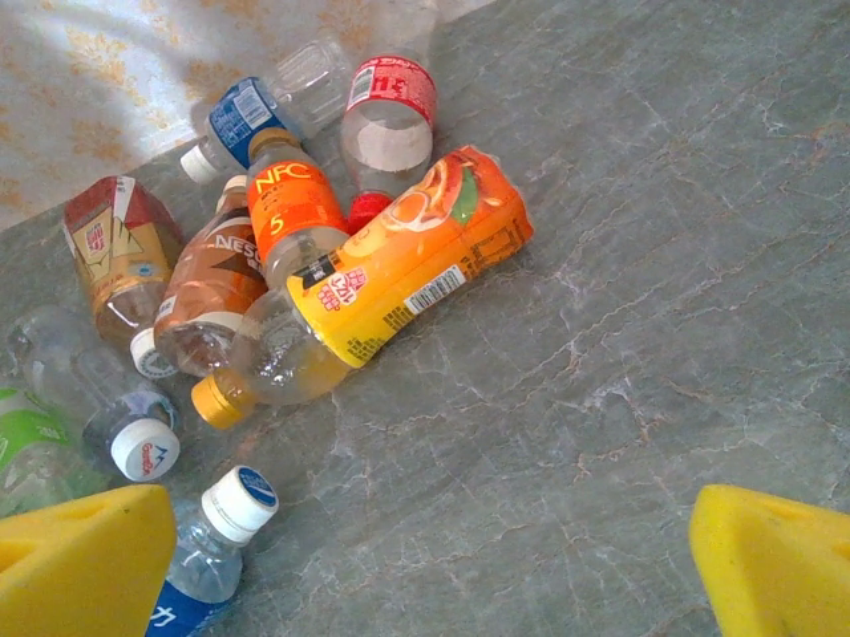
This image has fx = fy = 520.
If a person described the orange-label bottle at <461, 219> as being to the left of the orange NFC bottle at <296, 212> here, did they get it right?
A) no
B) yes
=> A
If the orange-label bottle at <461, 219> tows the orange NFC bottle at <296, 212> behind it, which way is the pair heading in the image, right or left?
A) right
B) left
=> A
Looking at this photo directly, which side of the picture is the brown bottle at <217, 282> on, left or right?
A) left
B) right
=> A
